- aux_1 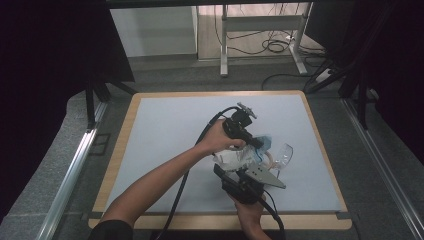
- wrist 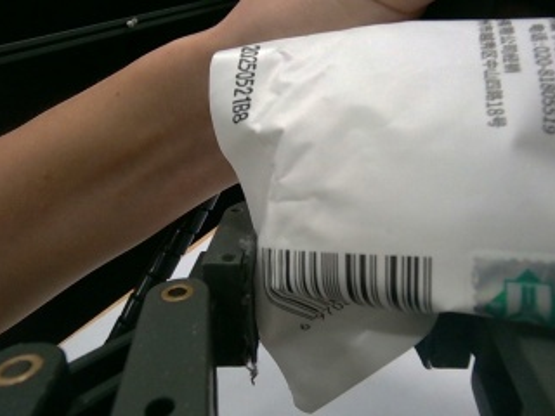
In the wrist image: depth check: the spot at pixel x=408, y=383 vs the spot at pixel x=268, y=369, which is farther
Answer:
spot at pixel x=268, y=369
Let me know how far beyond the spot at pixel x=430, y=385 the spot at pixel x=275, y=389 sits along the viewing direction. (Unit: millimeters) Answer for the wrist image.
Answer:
37
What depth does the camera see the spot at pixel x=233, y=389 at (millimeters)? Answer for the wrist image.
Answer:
253
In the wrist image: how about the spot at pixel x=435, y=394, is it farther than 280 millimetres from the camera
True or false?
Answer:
False.
